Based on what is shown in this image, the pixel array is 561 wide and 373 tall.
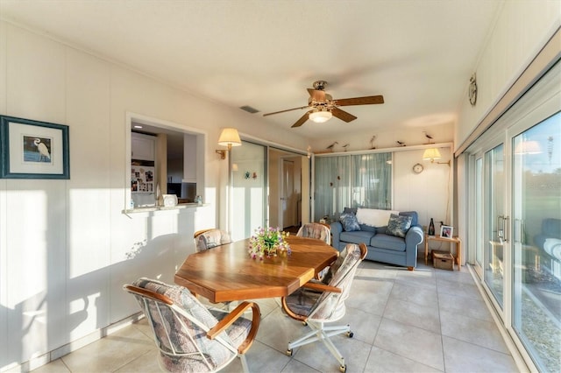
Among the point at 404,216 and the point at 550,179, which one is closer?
the point at 550,179

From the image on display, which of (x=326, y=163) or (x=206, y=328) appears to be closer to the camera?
(x=206, y=328)

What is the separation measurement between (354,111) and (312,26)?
7.44 ft

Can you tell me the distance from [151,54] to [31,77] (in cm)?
92

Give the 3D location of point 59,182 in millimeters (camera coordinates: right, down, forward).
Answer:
(-1895, -34, 2002)

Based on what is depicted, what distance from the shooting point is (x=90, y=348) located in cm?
208

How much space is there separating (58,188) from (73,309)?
3.53ft

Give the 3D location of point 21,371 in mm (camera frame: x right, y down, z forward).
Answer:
(-1994, 1427, 1800)

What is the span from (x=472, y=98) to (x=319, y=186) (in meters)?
3.69

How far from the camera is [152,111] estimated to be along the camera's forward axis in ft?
8.63

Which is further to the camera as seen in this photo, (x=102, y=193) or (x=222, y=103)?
(x=222, y=103)

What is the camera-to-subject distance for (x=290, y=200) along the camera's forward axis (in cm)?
732

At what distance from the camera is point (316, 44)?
6.63ft

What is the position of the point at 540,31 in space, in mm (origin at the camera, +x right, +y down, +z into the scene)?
(1229, -736, 1105)

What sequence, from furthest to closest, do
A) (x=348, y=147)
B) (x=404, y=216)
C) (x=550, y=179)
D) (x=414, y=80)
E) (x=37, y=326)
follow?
(x=348, y=147)
(x=404, y=216)
(x=414, y=80)
(x=37, y=326)
(x=550, y=179)

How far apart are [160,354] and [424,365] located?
76.5 inches

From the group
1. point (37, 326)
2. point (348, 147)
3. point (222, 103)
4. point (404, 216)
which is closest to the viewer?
point (37, 326)

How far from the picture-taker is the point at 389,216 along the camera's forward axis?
469 cm

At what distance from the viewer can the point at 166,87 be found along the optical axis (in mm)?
2773

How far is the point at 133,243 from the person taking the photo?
2.47m

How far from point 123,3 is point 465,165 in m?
4.92

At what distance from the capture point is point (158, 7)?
1.62m

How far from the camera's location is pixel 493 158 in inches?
111
